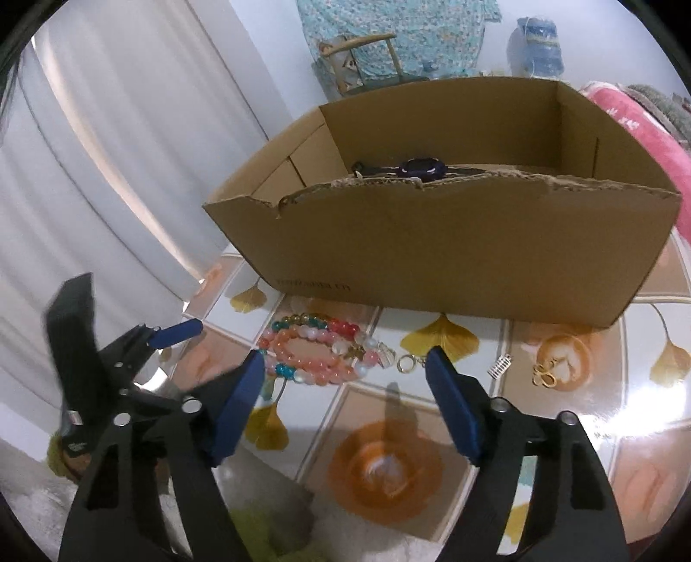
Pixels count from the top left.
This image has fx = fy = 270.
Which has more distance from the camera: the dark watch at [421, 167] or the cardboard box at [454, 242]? The dark watch is more distant.
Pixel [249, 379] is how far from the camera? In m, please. Approximately 0.096 meters.
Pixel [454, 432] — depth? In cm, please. I'd estimate 7.6 centimeters.
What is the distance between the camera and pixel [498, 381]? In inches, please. Depth: 5.6 inches.
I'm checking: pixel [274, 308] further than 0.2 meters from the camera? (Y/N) Y
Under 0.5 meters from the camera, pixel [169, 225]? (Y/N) N
